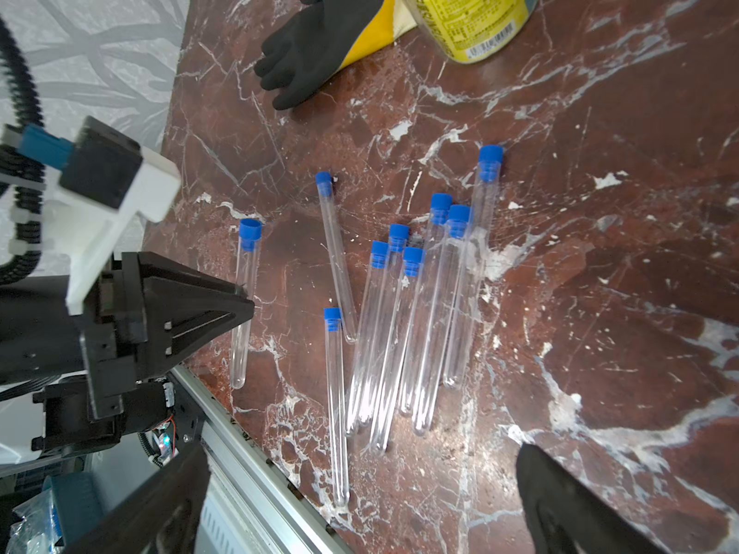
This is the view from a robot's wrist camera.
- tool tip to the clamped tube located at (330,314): 20 centimeters
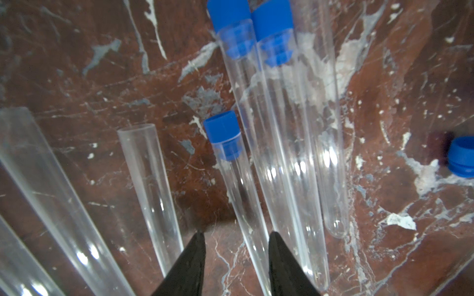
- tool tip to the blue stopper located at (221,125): 6 centimeters
